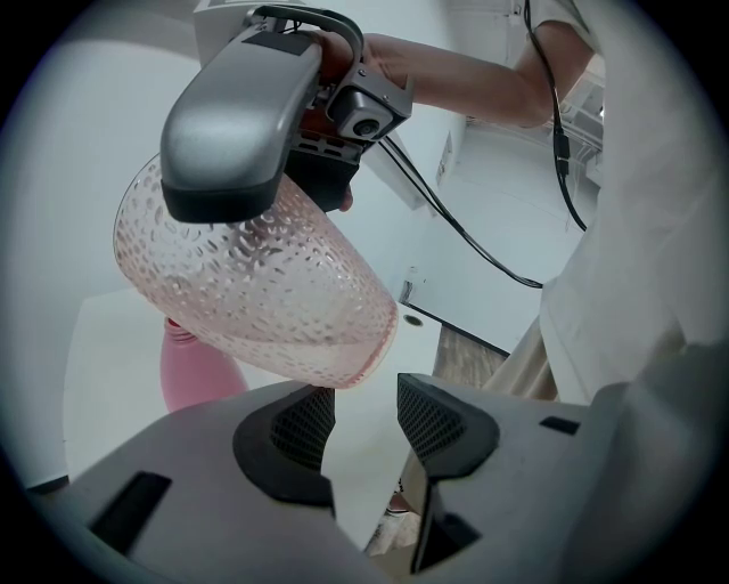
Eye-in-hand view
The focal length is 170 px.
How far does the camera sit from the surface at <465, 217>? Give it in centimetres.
201.7 centimetres.
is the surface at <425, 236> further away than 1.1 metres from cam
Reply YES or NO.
YES.
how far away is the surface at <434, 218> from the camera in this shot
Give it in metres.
2.182 metres.
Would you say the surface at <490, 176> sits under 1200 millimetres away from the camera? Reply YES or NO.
NO.
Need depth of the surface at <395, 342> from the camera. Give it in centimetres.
40.1 centimetres.
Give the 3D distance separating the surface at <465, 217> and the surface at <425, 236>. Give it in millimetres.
607 millimetres.
